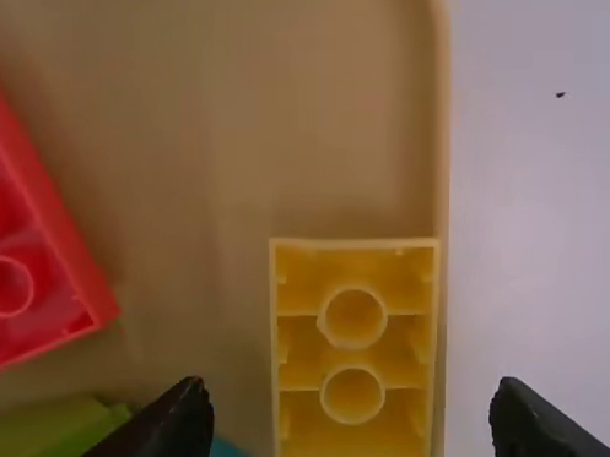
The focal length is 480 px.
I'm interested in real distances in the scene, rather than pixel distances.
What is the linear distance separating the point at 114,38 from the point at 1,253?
0.05 meters

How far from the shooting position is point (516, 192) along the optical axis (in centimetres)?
10.8

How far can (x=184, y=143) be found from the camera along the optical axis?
0.352 ft

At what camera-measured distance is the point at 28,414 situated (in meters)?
0.12

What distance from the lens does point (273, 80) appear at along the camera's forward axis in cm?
10.4

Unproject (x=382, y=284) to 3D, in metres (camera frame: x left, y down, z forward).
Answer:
(-0.017, 0.012, 0.102)

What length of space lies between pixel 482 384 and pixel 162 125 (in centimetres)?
9.8

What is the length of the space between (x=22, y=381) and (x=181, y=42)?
89 mm

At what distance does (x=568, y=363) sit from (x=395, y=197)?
0.06m

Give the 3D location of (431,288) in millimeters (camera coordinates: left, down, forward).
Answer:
(-26, 12, 98)

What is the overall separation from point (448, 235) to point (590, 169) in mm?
37

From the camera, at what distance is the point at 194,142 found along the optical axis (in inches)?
4.21

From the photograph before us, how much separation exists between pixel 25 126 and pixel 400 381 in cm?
9.7

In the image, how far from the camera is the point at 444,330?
115mm

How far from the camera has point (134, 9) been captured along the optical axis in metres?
0.10

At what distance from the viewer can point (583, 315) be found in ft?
0.37

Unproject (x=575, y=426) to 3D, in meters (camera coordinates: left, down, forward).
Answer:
(-0.041, 0.030, 0.068)

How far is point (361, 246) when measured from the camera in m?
0.10
